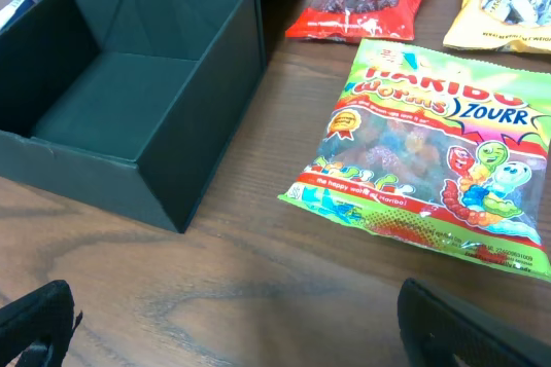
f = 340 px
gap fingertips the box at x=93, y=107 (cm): 29
